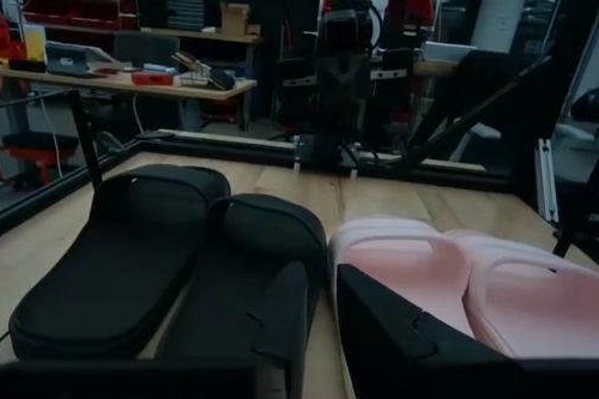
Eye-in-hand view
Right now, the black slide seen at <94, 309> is 20.7 centimeters from the gripper tips.
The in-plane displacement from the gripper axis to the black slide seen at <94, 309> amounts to 13.9 centimeters left and 9.0 centimeters down.
